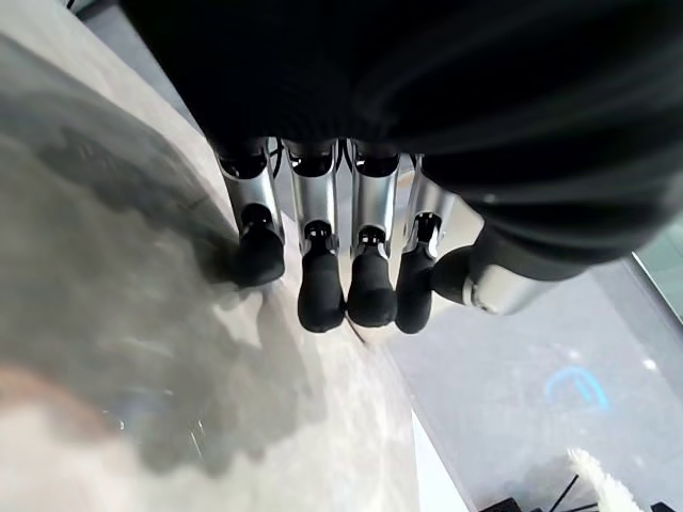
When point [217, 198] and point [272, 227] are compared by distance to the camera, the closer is point [272, 227].
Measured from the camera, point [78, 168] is 7.1cm away.
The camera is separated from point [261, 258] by 11.1cm.
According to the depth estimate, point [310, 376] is 13.4cm from the camera.
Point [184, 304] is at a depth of 8.0cm.
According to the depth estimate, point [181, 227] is 10.1cm from the camera.
